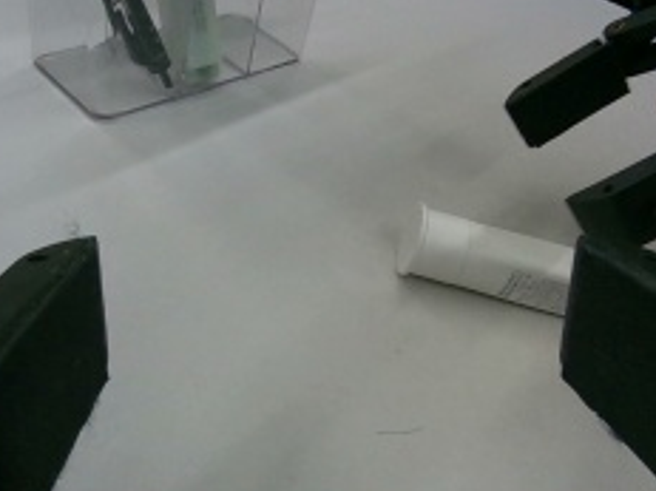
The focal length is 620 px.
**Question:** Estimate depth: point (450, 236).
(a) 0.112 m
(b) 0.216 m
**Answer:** (b)

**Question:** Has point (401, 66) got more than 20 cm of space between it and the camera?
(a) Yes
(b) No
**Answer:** (a)

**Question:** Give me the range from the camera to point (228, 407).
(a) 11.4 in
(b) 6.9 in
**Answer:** (b)

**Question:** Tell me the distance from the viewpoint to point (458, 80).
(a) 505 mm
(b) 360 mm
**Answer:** (b)

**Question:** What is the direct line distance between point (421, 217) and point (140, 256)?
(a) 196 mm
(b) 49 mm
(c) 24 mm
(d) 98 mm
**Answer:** (d)

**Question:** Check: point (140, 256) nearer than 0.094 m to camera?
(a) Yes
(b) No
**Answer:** (b)

